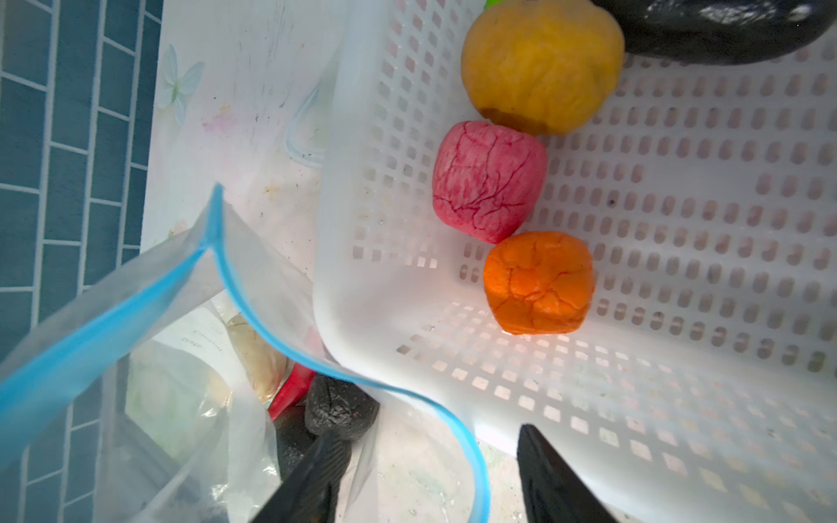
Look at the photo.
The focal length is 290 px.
Question: Give the lateral move that would center the gripper on the white basket near (345,227). Give it in cm. Tell me briefly.
Answer: About 4.1cm left, I think.

Question: What's the forward offset of the white basket near (345,227) from the fingertips along the tool axis? Give it in cm. Tell me briefly.
Answer: 9.2cm ahead.

Question: Using the camera on my hand, how far up or down is the white basket near (345,227) from where I point? Give it in cm. Answer in a sentence.
Answer: I'd say 3.6cm up.

